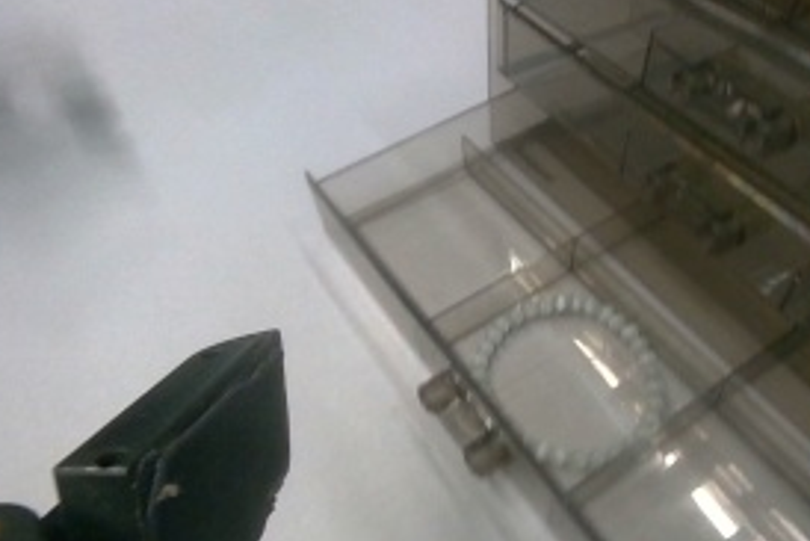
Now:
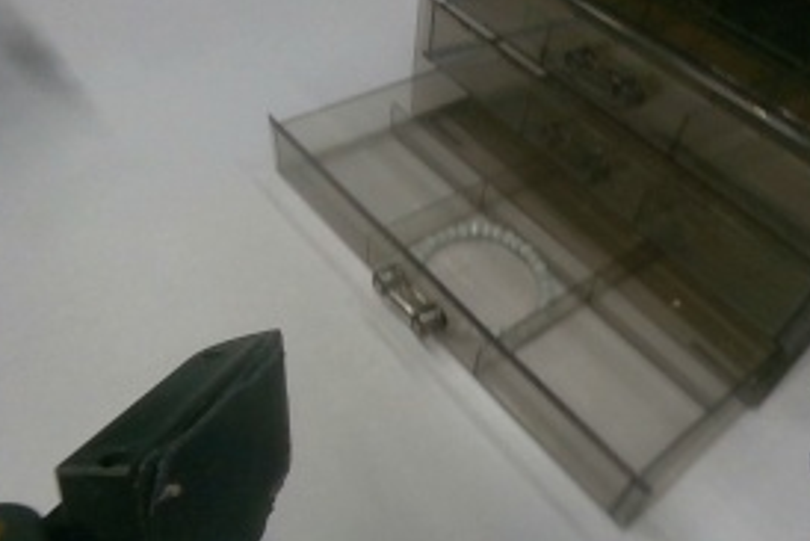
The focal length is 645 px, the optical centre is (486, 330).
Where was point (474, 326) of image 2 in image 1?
[536, 472]
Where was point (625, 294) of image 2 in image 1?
[769, 393]
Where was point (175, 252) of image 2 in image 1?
[201, 349]
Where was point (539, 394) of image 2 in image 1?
out of view
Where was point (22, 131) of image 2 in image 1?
[66, 203]
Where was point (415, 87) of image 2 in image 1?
[493, 111]
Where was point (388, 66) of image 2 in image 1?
[468, 85]
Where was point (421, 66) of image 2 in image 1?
[498, 85]
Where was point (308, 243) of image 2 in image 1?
[353, 330]
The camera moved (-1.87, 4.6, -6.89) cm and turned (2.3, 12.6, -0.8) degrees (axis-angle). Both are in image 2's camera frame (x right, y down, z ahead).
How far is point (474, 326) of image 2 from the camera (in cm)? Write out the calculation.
In image 1: (536, 472)
Lens distortion: small
Without the rotation = (536, 472) rotated by (-2.3, -12.6, 0.8) degrees = (391, 500)
Disparity in y = 500 - 326 = 174 px
Pixels from centre = 500 - 330 = 170 px
Depth = (focal length · move down - pixels from centre · move ahead) / disparity = (645 · 4.6 - 170 · (-6.89)) / 174 = (2967 - (-1171.3)) / 174 = 4138.3 / 174 = 23.8 cm
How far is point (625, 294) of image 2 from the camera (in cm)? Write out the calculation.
In image 1: (769, 393)
Lens distortion: small
Without the rotation = (769, 393) rotated by (-2.3, -12.6, 0.8) degrees = (612, 417)
Disparity in y = 417 - 294 = 123 px
Pixels from centre = 417 - 330 = 87 px
Depth = (focal length · move down - pixels from centre · move ahead) / disparity = (645 · 4.6 - 87 · (-6.89)) / 123 = (2967 - (-599.43)) / 123 = 3566.43 / 123 = 29.0 cm
